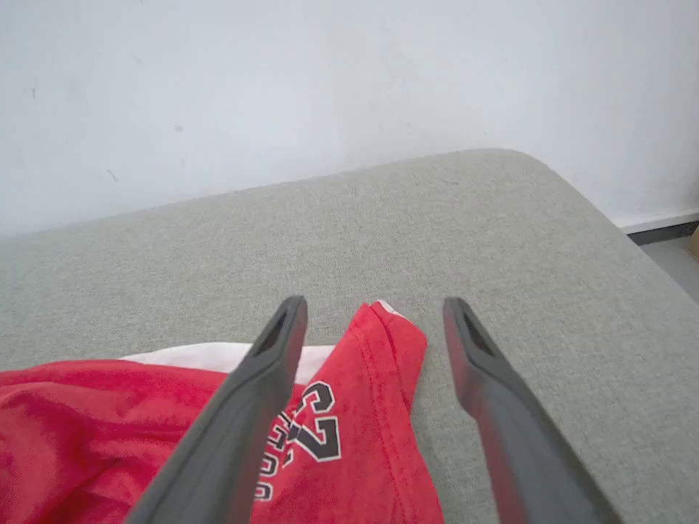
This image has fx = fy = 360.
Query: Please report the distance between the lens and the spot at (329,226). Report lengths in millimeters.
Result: 338 mm.
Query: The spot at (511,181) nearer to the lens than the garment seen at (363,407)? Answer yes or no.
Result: No.
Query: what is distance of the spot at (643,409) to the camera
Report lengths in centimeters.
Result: 17.8 cm.
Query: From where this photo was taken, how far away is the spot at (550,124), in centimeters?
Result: 53.7 cm.
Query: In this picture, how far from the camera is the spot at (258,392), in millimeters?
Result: 76 mm.
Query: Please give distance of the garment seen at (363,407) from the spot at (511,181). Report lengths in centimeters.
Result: 30.1 cm.
